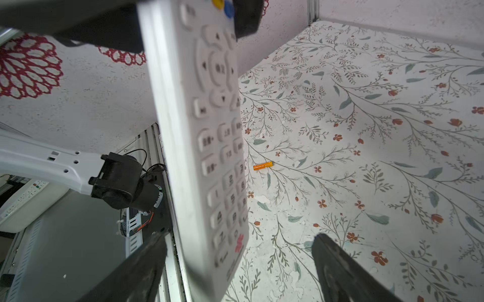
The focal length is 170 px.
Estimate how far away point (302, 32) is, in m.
0.613
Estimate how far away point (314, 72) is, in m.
0.480
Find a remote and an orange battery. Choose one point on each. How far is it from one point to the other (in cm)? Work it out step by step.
Remote: pixel (187, 28), depth ~ 5.6 cm
Orange battery: pixel (266, 165), depth ~ 36.5 cm
Offset in the image plane ~ 10.5 cm
Depth offset = 36.5 - 5.6 = 30.9 cm
Total distance = sqrt(offset in the image plane**2 + depth offset**2) = sqrt(10.5**2 + 30.9**2) = 32.6 cm
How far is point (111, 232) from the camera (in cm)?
43.0
